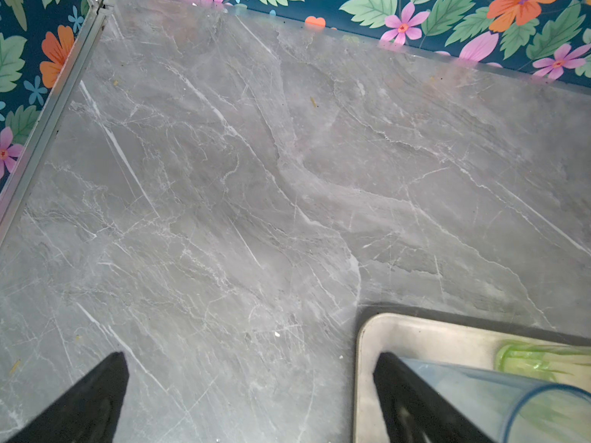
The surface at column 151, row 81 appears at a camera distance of 31.4 centimeters.
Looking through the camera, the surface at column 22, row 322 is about 21.4 centimeters away.
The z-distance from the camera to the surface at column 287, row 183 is 31.9 centimeters.
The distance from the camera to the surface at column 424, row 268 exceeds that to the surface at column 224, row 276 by 5.7 centimeters.
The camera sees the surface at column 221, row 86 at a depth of 33.6 centimeters.
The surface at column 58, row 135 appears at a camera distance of 26.8 centimeters.
